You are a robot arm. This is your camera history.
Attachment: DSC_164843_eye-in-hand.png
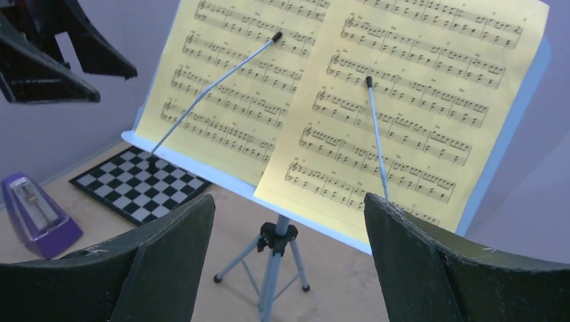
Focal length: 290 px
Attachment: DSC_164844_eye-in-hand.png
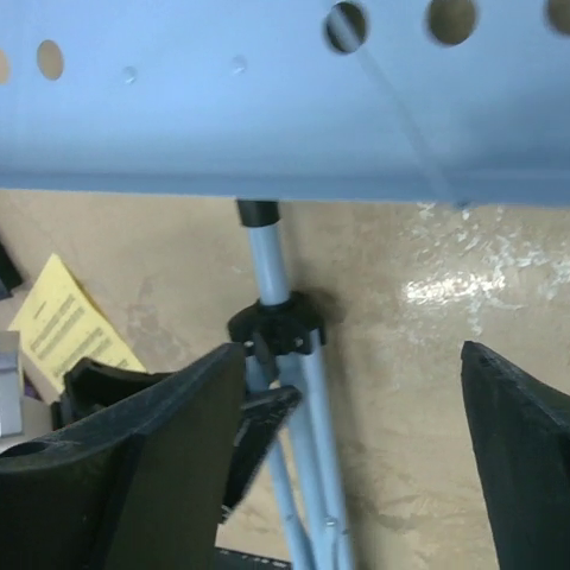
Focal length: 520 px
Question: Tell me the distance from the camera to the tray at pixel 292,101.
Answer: 24.5 centimetres.

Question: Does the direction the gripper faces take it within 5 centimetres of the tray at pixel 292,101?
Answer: Yep.

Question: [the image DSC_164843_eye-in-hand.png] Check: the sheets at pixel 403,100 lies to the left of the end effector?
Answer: Nope.

